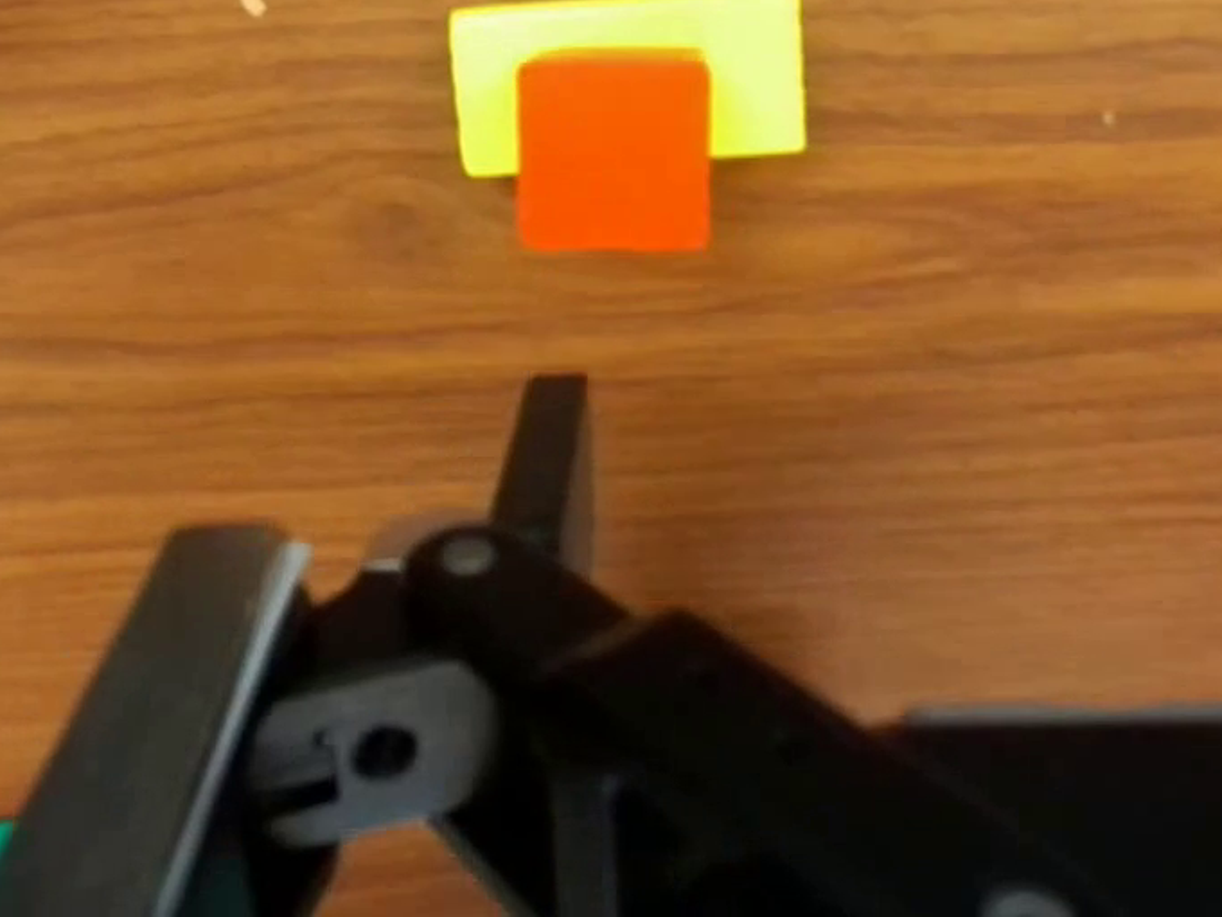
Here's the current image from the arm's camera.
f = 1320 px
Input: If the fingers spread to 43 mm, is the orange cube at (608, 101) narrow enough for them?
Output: Yes.
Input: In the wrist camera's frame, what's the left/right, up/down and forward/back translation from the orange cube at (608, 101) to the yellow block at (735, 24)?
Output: Right: 20 mm / up: 16 mm / forward: 21 mm.
